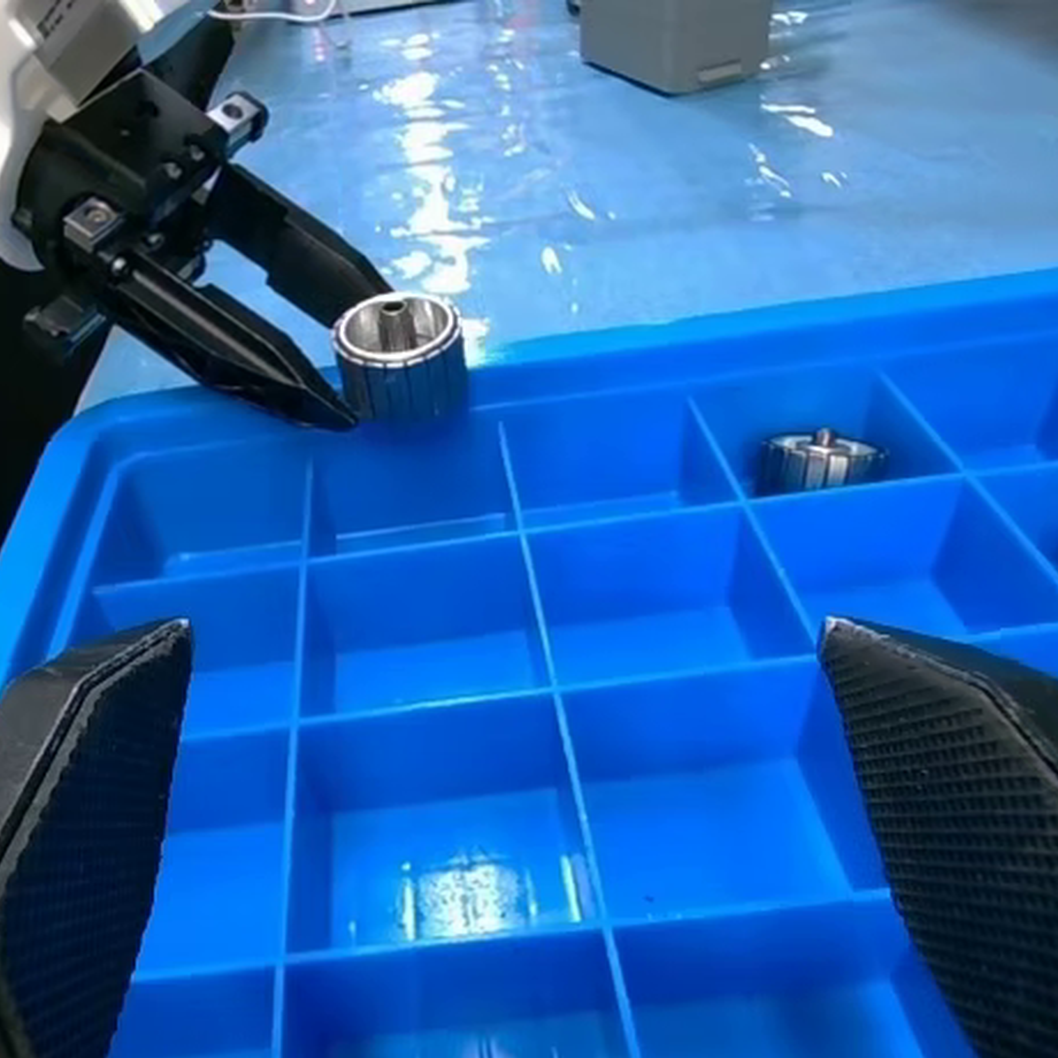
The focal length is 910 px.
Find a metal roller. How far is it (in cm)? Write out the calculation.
Pixel: (399, 343)
Edges: (391, 293), (409, 423)
Size in pixels = √((409 - 391)² + (423 - 293)²) = 131 px
Physical size ≈ 3.5 cm
Distance = focal length × physical size / size in pixels = 910 × 3.5 / 131 = 24.3 cm
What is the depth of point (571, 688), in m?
0.18
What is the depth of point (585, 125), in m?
0.54
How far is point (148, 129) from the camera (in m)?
0.23
